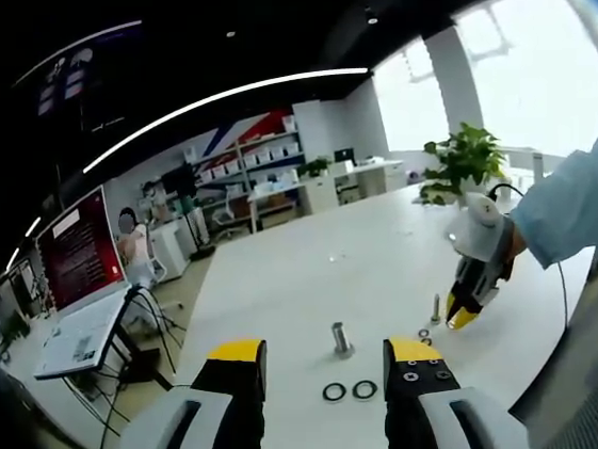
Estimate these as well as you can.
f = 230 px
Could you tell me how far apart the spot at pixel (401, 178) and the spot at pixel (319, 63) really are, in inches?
~103.1 inches

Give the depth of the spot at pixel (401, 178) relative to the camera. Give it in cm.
~317.4 centimetres

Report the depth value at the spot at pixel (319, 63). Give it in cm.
~341.8 centimetres

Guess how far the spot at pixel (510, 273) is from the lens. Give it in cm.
~20.7 centimetres

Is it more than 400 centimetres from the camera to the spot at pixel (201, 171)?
yes

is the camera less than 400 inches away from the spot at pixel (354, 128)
yes

